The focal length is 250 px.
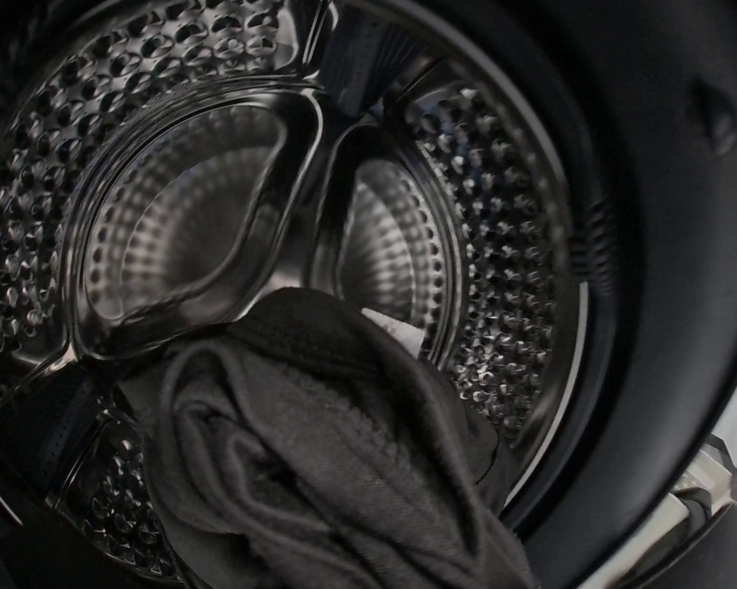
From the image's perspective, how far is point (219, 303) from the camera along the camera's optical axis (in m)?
0.23

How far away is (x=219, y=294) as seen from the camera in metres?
0.23

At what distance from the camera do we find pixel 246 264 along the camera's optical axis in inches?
9.04

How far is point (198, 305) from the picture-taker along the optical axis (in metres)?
0.22

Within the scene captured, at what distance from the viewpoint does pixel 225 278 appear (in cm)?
22.6

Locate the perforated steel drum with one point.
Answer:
(213, 186)

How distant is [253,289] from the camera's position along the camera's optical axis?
22.9 centimetres

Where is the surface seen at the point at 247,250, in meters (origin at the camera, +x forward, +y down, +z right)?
(0.229, -0.044, -0.118)

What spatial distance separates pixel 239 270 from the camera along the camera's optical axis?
0.23m

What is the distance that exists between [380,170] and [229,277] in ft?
0.71

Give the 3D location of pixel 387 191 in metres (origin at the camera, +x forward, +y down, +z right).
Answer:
(0.294, -0.128, 0.022)

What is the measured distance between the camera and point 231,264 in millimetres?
225
